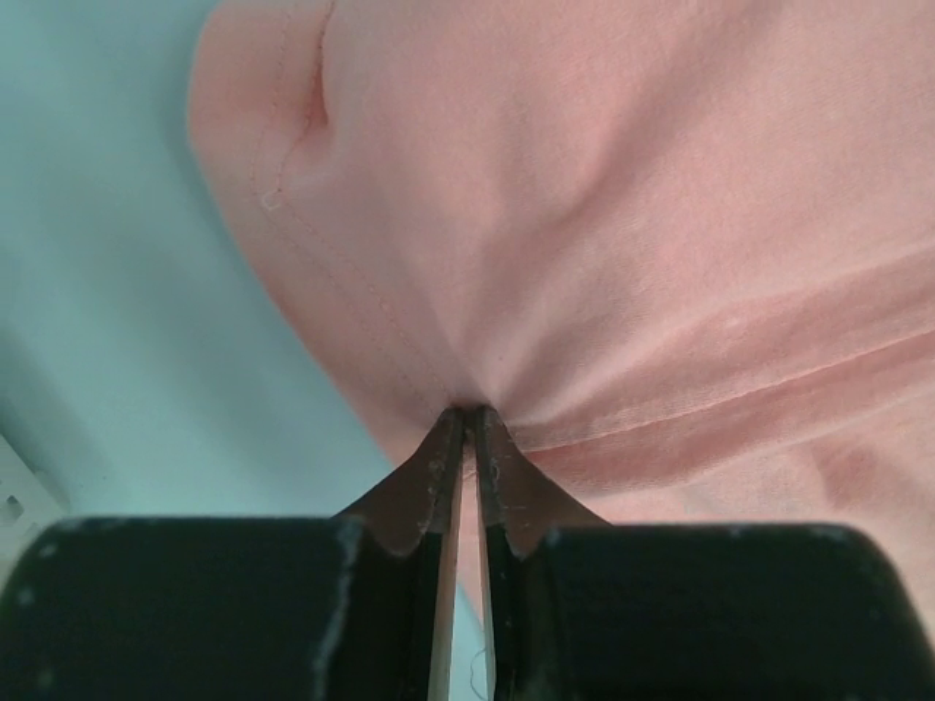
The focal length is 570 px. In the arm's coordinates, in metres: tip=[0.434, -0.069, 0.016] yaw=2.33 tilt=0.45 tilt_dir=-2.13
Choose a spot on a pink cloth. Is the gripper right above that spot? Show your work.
Pink cloth: pixel (634, 225)
Spot straight below the gripper: (466, 418)
Error right in the image ≈ 0.037 m
Error up in the image ≈ 0.053 m
Image right, in the arm's axes = (cos(yaw), sin(yaw)) = (cos(2.33), sin(2.33)) = (-0.688, 0.725)
Image up, in the arm's axes = (-sin(yaw), cos(yaw)) = (-0.725, -0.688)
Move = error right · image right + error up · image up = 0.037 · (-0.688, 0.725) + 0.053 · (-0.725, -0.688) = (-0.064, -0.010) m
New position = tip + move = (0.434, -0.069) + (-0.064, -0.010) = (0.370, -0.079) m
Length of the move = √((-0.064)² + (-0.010)²) = 0.065 m
Lined up (within 0.02 m)? 0.065 ≥ 0.02, so no
